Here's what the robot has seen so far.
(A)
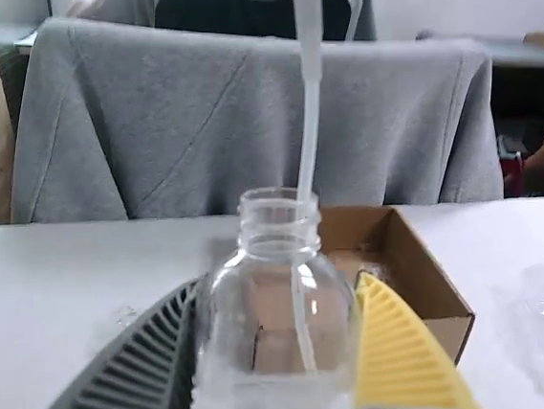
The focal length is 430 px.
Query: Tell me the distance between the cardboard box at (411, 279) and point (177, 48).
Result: Approximately 29.5 cm
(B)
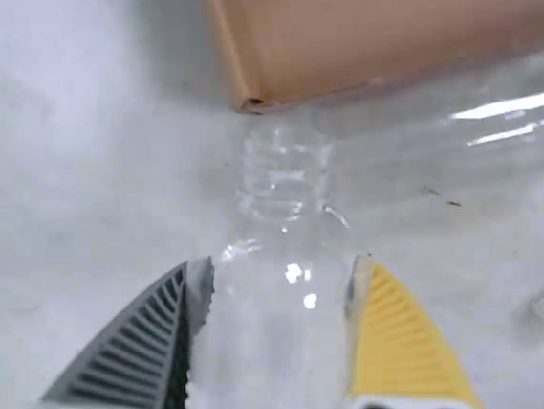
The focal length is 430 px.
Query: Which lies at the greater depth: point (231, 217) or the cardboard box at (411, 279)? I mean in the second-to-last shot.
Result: Point (231, 217)
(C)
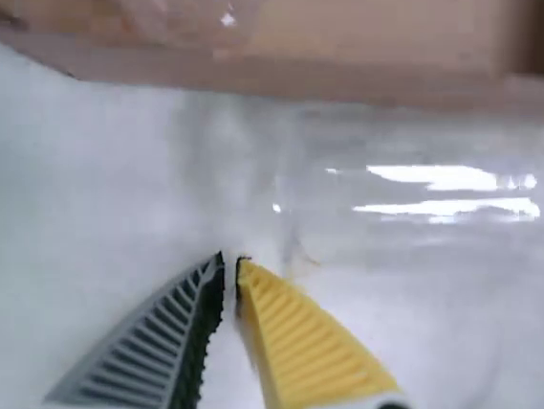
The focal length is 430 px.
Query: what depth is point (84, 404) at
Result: Approximately 7.7 cm
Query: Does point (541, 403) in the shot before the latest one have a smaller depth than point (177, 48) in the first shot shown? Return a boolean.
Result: True
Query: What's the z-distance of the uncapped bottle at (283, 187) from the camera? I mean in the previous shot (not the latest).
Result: Approximately 16.1 cm
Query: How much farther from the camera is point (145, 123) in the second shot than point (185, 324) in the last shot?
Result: 7.3 cm
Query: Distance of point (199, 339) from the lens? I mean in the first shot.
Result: Approximately 10.5 cm
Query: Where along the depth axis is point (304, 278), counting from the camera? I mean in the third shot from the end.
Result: Approximately 10.1 cm
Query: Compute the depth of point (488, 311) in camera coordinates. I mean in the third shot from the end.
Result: Approximately 38.2 cm
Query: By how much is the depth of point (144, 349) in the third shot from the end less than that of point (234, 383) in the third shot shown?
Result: 5.5 cm
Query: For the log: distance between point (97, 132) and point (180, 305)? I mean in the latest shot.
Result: Approximately 6.6 cm
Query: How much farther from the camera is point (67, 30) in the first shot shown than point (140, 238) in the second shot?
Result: 20.2 cm
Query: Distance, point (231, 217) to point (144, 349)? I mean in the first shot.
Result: Approximately 41.3 cm
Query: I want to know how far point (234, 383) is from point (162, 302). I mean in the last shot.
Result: Approximately 5.4 cm
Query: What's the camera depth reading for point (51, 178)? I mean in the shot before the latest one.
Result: Approximately 18.0 cm
